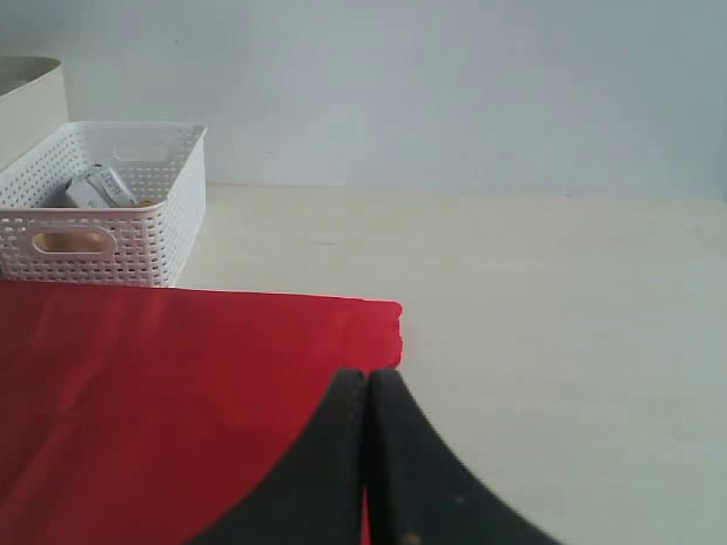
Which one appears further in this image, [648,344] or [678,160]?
[678,160]

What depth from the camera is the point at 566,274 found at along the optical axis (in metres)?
0.543

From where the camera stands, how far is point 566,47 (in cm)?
58.9

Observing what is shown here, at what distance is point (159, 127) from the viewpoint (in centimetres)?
61.0

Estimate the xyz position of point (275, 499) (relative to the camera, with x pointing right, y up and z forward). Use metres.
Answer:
(-0.011, -0.028, 0.073)

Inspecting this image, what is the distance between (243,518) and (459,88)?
60.7 centimetres

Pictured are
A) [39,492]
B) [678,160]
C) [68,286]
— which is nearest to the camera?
[39,492]

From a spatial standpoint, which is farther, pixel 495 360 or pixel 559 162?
pixel 559 162

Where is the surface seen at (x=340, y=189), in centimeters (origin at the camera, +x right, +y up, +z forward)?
(-2.8, 9.9, 69.0)

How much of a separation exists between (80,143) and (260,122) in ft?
0.621

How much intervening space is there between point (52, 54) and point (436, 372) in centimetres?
53.6

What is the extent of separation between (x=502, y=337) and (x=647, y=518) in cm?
16.3

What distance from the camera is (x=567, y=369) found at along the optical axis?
0.432 metres

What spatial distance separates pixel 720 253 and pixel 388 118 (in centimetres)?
36.7

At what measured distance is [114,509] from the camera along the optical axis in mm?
311

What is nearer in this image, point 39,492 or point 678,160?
point 39,492

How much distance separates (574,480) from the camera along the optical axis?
1.145 ft

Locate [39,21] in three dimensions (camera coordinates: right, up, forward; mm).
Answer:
(-340, 264, 604)

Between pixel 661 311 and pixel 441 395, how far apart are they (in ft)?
0.736

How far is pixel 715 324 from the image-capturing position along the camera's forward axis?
0.480m

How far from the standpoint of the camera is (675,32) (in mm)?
575

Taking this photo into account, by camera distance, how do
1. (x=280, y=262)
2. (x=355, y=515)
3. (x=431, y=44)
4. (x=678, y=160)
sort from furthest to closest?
1. (x=678, y=160)
2. (x=431, y=44)
3. (x=280, y=262)
4. (x=355, y=515)

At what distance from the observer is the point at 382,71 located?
24.11 inches
